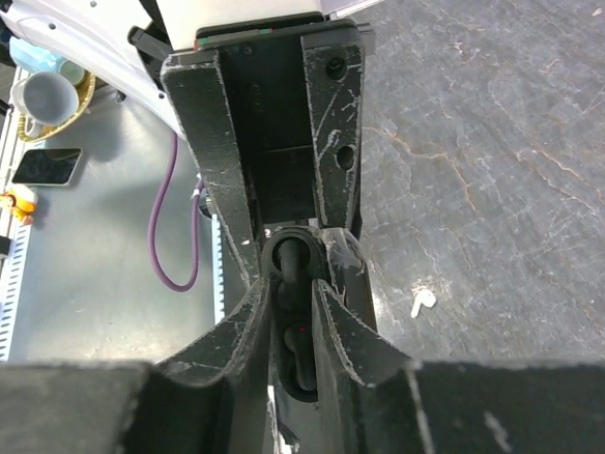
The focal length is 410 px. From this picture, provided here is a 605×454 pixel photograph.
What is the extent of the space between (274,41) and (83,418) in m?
0.14

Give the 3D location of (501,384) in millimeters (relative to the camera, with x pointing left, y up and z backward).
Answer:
(-16, -13, -33)

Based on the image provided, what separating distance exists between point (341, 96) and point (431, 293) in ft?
1.00

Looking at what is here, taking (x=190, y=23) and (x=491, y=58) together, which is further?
(x=491, y=58)

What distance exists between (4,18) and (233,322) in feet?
1.35

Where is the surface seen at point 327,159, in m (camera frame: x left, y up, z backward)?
(-0.010, 0.026, -0.156)

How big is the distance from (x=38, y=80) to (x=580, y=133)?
2.505ft

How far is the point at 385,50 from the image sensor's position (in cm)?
54.9

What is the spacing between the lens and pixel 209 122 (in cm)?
14.8

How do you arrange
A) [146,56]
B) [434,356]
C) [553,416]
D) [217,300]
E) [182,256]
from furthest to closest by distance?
1. [182,256]
2. [217,300]
3. [434,356]
4. [146,56]
5. [553,416]

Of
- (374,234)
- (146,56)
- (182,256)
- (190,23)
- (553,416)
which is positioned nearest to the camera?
(553,416)

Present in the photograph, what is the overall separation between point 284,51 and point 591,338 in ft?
1.21

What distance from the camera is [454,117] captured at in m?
0.48

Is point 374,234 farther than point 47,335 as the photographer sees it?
No

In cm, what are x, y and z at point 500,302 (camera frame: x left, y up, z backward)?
(-19.1, -7.2, -38.8)

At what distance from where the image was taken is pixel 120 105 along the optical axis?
2.274 ft

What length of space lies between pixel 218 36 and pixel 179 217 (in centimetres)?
43.1

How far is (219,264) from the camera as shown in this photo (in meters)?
0.51

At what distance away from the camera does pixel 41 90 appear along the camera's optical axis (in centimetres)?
65.6

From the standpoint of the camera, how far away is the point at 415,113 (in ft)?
1.63

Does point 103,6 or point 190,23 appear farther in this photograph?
point 103,6

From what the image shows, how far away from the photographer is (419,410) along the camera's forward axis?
32 mm

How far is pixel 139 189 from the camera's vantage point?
60.2 centimetres
